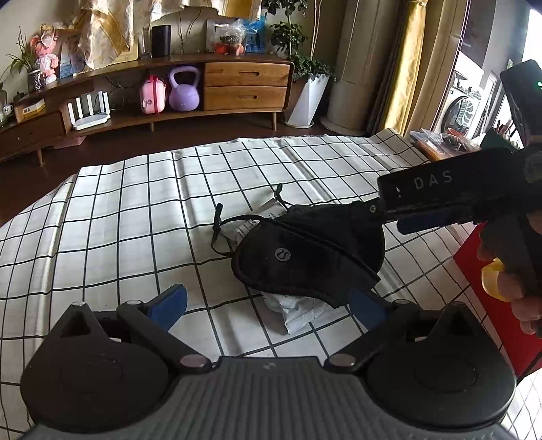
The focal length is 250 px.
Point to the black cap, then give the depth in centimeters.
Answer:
(305,254), 20.4 centimeters

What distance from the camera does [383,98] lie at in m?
1.383

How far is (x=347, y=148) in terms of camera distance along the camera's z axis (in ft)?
1.413

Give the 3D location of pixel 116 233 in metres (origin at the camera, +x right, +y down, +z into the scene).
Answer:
(-0.160, 0.009, 0.235)

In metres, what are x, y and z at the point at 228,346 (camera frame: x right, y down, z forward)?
(-0.030, 0.091, 0.174)

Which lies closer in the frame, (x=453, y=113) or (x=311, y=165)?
(x=311, y=165)

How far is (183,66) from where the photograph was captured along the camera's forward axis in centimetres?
112.6

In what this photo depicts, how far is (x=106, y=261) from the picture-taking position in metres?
0.209

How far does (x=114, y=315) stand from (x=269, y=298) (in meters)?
0.128

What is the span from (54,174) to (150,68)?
2.663 feet

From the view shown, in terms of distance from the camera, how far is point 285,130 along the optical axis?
1.579 m

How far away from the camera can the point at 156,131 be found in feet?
4.521

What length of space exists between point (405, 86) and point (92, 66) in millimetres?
1899

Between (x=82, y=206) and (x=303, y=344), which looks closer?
(x=303, y=344)

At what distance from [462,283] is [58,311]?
0.433m

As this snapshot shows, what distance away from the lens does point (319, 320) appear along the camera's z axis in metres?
0.199

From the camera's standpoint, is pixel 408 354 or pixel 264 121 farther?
pixel 264 121

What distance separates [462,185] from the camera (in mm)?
106

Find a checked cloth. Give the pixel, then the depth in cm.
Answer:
[136,210], 26.2 cm
